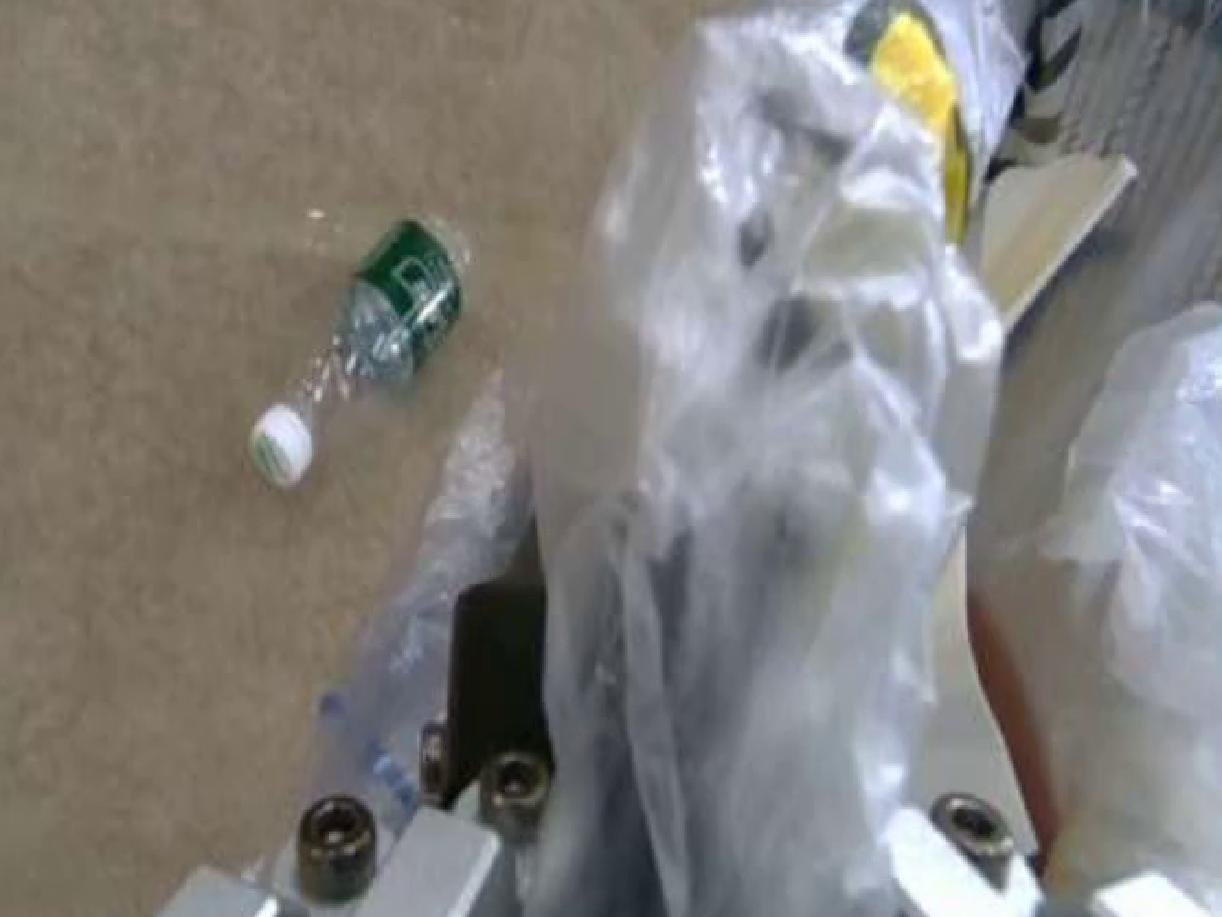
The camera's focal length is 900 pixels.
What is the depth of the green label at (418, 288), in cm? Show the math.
Physical size ≈ 4.4 cm
Edges: (392, 306), (454, 266)
Size in pixels = √((454 - 392)² + (306 - 266)²) = 74 px
Distance = focal length × physical size / size in pixels = 900 × 4.4 / 74 = 53.5 cm
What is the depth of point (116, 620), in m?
0.445
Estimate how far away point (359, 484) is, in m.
0.519
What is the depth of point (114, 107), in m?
0.523
